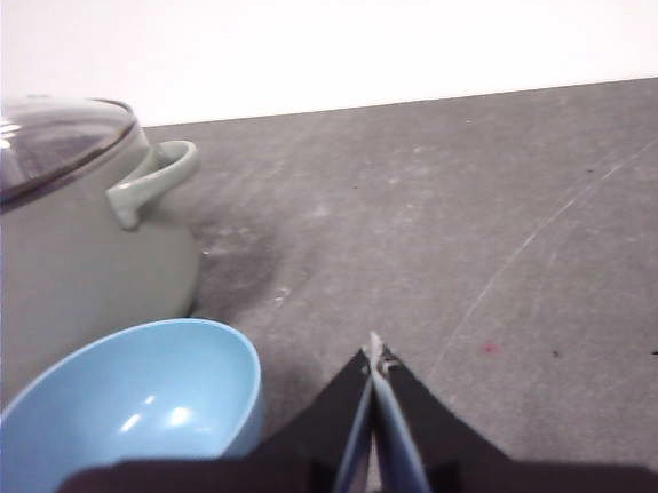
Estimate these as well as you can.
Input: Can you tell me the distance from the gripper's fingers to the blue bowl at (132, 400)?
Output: 20.0 centimeters from the fingertips.
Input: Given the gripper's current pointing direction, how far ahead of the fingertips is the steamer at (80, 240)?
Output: Around 13.7 centimeters to go.
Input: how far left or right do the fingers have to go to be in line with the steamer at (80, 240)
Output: Probably 15.1 centimeters left.
